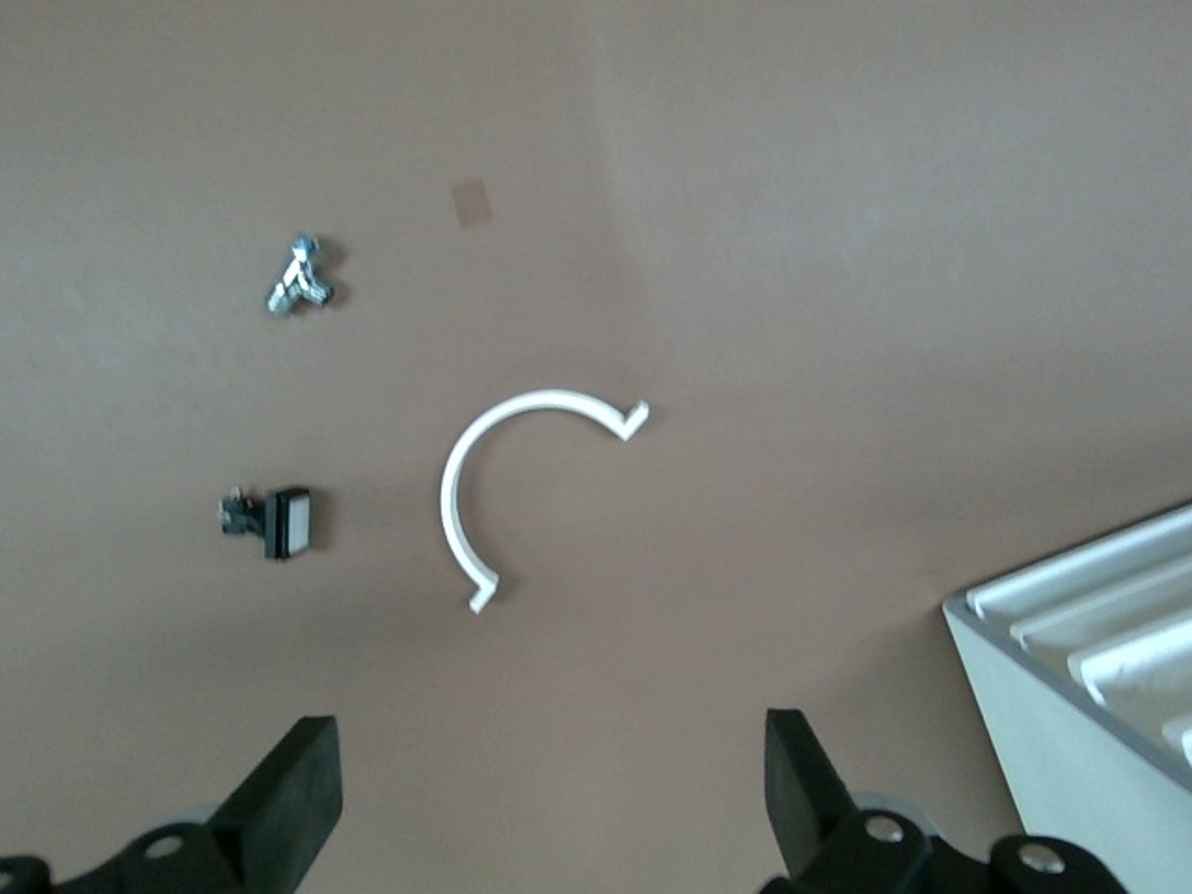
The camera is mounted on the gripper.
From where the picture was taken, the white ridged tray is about 47.8 cm away.
